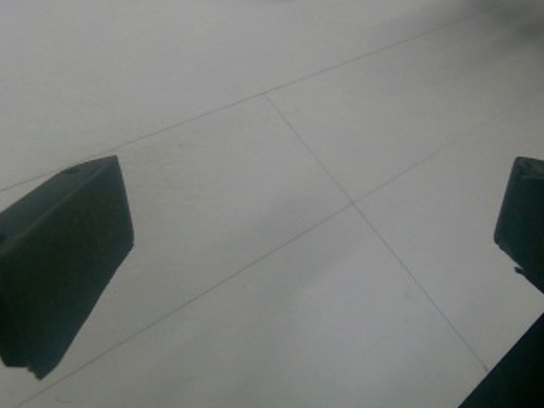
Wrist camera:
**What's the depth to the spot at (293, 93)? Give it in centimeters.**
25 centimeters

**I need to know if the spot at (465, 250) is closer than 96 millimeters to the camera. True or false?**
False

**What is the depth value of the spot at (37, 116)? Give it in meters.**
0.21 meters

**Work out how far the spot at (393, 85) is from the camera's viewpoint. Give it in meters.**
0.27 meters

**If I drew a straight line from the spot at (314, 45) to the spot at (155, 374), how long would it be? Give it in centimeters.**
24 centimeters

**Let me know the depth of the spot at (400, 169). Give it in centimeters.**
23 centimeters

